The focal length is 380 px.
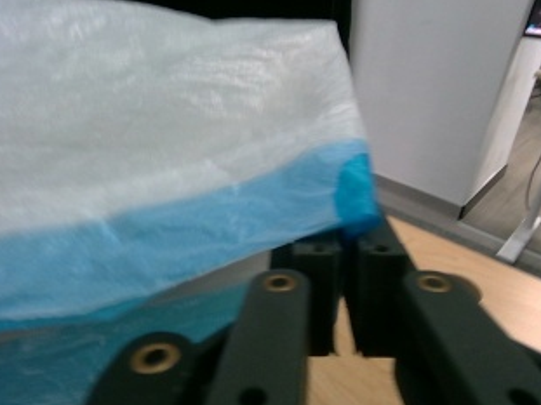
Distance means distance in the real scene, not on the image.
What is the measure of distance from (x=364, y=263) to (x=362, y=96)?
188.3 centimetres

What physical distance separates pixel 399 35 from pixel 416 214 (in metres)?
0.816

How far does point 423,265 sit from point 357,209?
371mm

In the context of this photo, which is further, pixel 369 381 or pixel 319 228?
pixel 369 381

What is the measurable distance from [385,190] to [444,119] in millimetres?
457

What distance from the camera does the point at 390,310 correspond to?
0.074 m

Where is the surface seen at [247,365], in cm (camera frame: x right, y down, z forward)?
(-0.3, 2.1, 4.8)

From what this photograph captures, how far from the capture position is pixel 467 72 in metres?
1.509

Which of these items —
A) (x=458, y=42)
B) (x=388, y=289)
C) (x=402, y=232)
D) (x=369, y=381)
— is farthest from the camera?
(x=458, y=42)

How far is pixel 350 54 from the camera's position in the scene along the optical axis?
179.6cm

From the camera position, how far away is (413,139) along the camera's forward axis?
1743mm

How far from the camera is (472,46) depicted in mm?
1466

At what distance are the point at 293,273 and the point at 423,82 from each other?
70.31 inches

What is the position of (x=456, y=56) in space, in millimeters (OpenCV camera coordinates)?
(778, -611, 1515)

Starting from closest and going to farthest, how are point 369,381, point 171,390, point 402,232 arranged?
point 171,390
point 369,381
point 402,232

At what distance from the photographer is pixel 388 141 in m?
1.818

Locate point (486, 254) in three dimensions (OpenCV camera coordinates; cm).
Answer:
(88.9, 21.5, 148.9)

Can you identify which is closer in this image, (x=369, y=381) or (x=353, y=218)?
(x=353, y=218)

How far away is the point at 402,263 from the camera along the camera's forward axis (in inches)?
2.89

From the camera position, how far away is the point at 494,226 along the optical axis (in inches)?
65.03

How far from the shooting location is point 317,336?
78 millimetres

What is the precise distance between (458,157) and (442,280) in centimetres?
179.5
